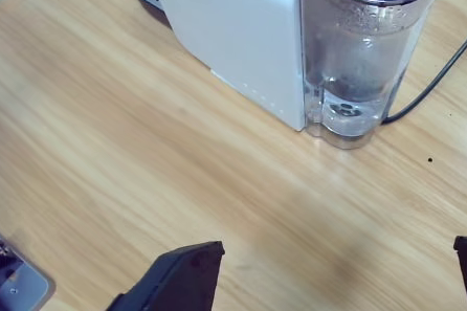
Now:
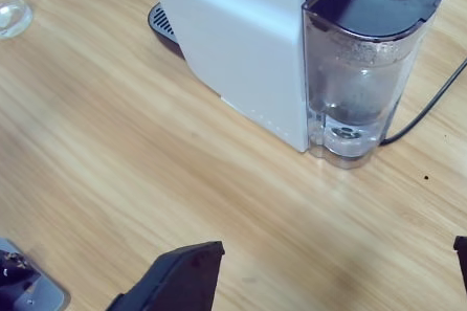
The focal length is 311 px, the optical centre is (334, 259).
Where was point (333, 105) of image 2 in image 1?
[332, 78]
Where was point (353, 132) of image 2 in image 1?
[353, 109]
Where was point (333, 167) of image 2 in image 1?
[331, 147]
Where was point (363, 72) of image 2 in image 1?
[366, 41]
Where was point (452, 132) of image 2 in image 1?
[458, 111]
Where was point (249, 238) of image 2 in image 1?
[243, 223]
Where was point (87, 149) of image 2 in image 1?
[68, 126]
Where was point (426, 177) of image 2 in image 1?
[430, 159]
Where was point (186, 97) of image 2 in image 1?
[173, 70]
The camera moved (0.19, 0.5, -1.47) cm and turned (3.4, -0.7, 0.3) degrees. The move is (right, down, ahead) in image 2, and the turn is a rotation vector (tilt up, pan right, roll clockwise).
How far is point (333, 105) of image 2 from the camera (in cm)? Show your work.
In image 1: (332, 78)
Lens distortion: small
Without the rotation = (332, 78) rotated by (-3.4, 0.7, -0.3) degrees = (335, 102)
Disparity in y = 102 - 105 = -3 px, too small to triangulate
Depth ≈ 27.4 cm
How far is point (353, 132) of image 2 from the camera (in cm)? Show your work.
In image 1: (353, 109)
Lens distortion: small
Without the rotation = (353, 109) rotated by (-3.4, 0.7, -0.3) degrees = (356, 131)
Disparity in x = 356 - 353 = 3 px, too small to triangulate
Depth ≈ 30.2 cm
